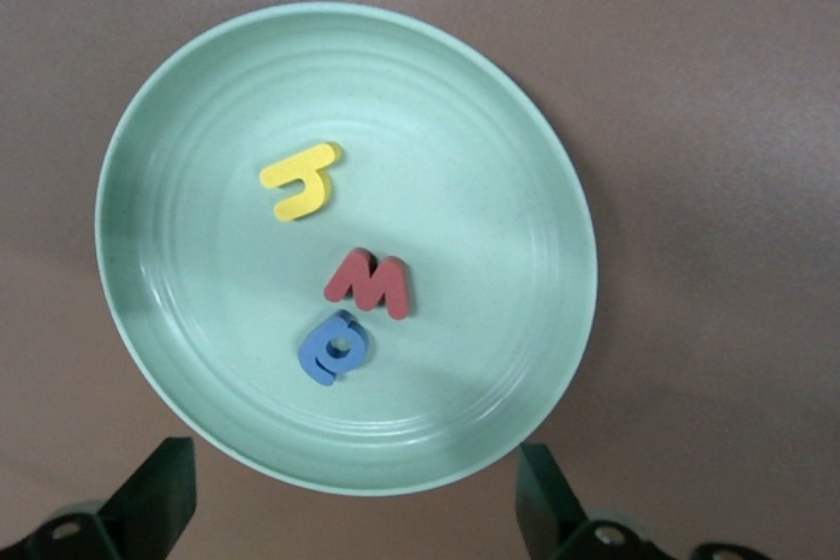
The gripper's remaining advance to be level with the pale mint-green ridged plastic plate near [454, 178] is 5.7 cm.
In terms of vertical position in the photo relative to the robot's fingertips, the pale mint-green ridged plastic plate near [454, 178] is further up.
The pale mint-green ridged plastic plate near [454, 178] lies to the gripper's right.
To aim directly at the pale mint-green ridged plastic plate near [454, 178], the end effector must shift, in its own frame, up.
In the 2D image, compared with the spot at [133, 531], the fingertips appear higher.
